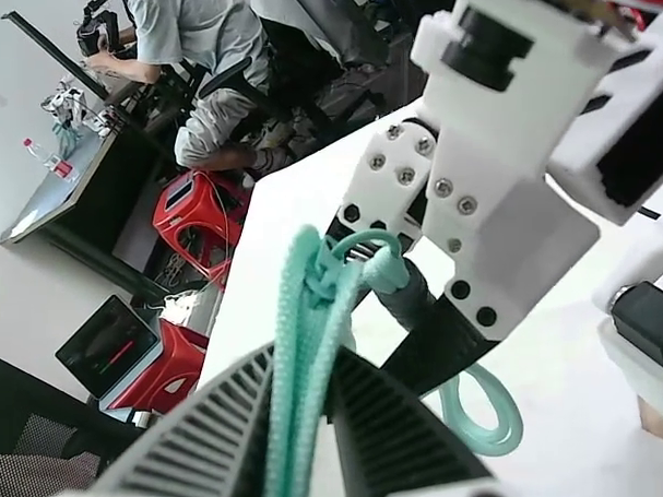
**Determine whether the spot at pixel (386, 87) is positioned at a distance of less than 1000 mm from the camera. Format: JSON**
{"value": false}

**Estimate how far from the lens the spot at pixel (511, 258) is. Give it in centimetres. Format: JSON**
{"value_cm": 16.0}

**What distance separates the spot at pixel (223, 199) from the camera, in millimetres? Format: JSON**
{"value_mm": 2165}

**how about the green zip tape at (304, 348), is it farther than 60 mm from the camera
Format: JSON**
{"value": true}

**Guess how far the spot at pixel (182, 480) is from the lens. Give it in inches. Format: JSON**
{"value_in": 3.2}

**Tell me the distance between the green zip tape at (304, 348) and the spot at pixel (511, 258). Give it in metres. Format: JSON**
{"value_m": 0.081}

